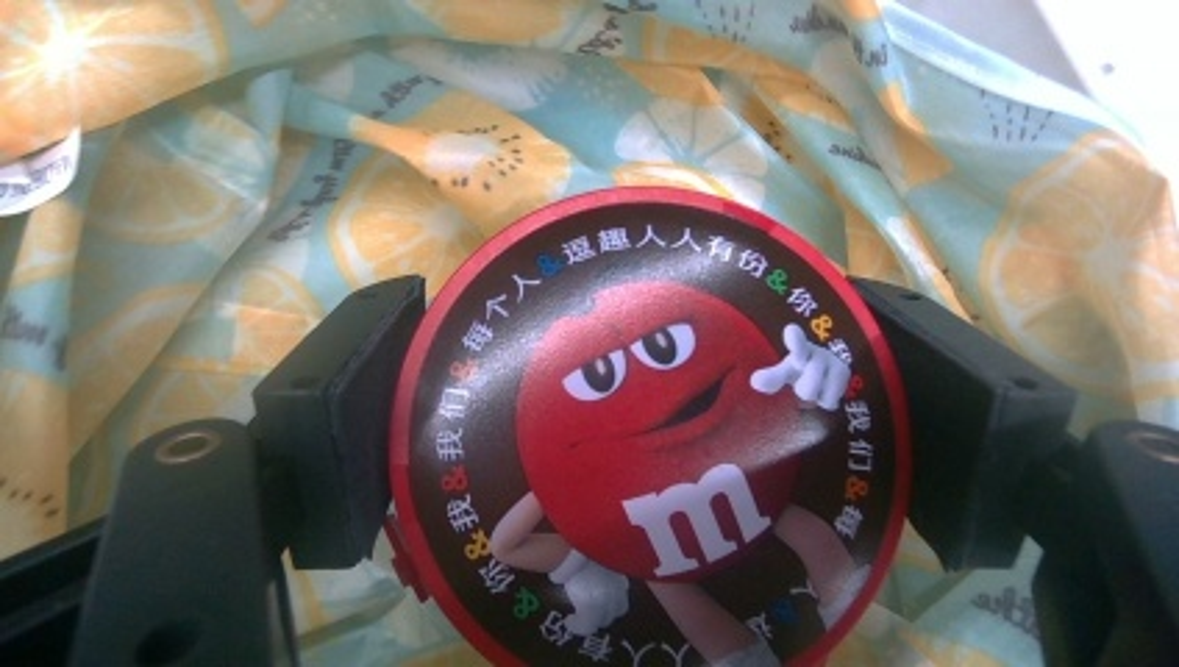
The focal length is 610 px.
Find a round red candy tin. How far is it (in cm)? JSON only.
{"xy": [649, 440], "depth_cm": 8.0}
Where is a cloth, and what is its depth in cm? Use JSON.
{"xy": [318, 140], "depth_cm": 14.8}
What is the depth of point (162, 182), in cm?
11.9
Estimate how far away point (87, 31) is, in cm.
10.0
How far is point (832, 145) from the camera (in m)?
0.142
